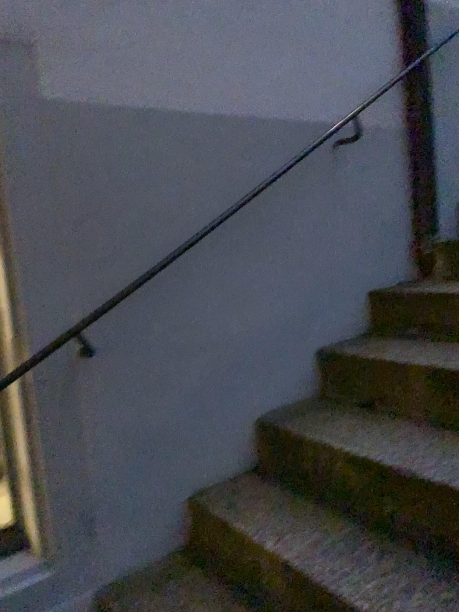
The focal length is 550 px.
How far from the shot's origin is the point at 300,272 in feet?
6.81

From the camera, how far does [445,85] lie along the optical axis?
249 cm

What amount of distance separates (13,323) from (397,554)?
114 centimetres

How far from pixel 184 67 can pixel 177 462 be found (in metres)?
1.27

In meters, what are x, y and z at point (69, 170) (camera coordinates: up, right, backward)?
(0.38, -0.45, -1.52)

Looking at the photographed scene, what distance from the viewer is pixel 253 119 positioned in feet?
6.33

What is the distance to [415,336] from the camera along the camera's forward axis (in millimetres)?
2063

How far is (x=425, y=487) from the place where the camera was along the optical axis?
4.31 feet

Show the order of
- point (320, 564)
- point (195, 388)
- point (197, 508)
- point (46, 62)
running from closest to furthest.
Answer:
1. point (320, 564)
2. point (46, 62)
3. point (197, 508)
4. point (195, 388)

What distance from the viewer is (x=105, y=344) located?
1596 mm

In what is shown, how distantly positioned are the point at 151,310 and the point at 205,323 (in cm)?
21

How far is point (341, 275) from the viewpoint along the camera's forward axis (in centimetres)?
221

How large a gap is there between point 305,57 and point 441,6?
1.00m

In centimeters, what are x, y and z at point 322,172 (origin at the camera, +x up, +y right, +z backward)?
(53, 37, -215)

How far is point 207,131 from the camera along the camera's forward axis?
1.81 m

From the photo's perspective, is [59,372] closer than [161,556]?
Yes

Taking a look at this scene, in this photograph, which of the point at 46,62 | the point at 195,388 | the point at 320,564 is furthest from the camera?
the point at 195,388

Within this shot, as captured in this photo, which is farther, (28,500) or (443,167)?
(443,167)

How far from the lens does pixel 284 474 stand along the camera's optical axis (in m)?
1.76

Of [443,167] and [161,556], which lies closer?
[161,556]

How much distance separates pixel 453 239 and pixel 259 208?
0.95 m

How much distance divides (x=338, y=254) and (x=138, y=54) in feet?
3.49

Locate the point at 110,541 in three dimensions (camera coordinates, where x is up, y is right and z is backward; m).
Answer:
(-0.69, -0.35, -1.62)
